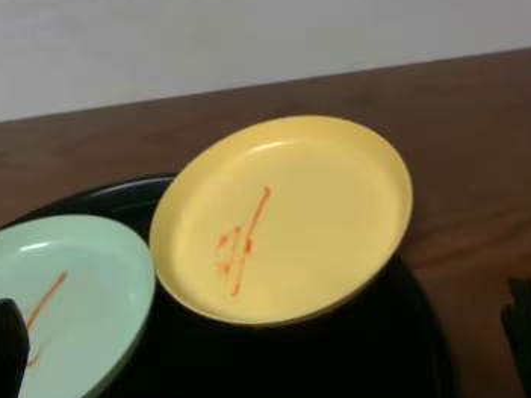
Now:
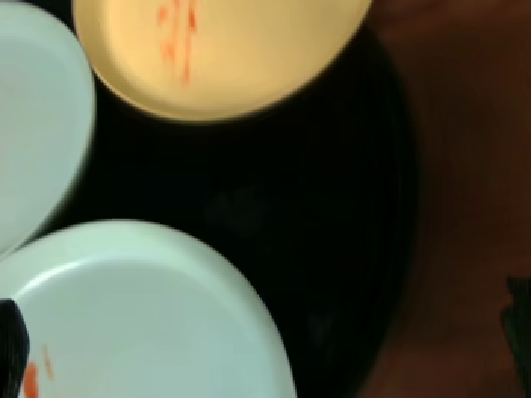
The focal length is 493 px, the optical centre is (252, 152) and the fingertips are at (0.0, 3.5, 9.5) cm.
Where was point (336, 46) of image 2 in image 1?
[370, 267]
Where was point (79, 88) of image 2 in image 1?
[140, 290]
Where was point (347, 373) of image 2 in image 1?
out of view
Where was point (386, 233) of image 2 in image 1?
out of view
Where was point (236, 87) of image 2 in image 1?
[279, 299]
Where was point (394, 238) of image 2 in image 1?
out of view
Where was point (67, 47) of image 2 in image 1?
[138, 257]
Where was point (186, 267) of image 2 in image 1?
out of view
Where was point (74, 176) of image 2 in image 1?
[118, 363]
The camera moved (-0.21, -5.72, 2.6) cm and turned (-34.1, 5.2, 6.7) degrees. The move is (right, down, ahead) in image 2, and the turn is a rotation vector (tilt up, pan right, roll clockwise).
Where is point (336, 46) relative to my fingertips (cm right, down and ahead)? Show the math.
Match in image 1: (370, 267)
Lens distortion: small
Corrected for the turn = (370, 267) rotated by (34.1, -5.2, -6.7) degrees = (322, -49)
Parallax in y = -49 - 46 = -95 px
Pixels from centre = -49 - 152 = -201 px
Depth = (focal length * move down - pixels from centre * move ahead) / parallax = (493 * (-5.72) - (-201) * 2.6) / (-95) = (-2819.96 - (-522.6)) / (-95) = -2297.36 / (-95) = 24.2 cm
Right of the camera = (x - centre x) * depth / focal length = (336 - 252) * 24.2 / 493 = 4.1 cm
Down from the camera = (y - centre y) * depth / focal length = (46 - 152) * 24.2 / 493 = -5.2 cm
Offset = (right, down, depth) - fingertips = (4.1, -5.2, 24.2) - (0.0, 3.5, 9.5) = (4.1, -8.7, 14.7) cm
If I closed now, would that point be between the fingertips? no
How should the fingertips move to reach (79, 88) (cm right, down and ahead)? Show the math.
Match in image 1: (140, 290)
Lens distortion: small
Corrected for the turn = (140, 290) rotated by (34.1, -5.2, -6.7) degrees = (89, 3)
Parallax in y = 3 - 88 = -85 px
Pixels from centre = 3 - 152 = -149 px
Depth = (focal length * move down - pixels from centre * move ahead) / parallax = (493 * (-5.72) - (-149) * 2.6) / (-85) = (-2819.96 - (-387.4)) / (-85) = -2432.56 / (-85) = 28.6 cm
Right of the camera = (x - centre x) * depth / focal length = (79 - 252) * 28.6 / 493 = -10.0 cm
Down from the camera = (y - centre y) * depth / focal length = (88 - 152) * 28.6 / 493 = -3.7 cm
Offset = (right, down, depth) - fingertips = (-10.0, -3.7, 28.6) - (0.0, 3.5, 9.5) = (-10.0, -7.2, 19.1) cm
If I closed now, would that point be between the fingertips? no
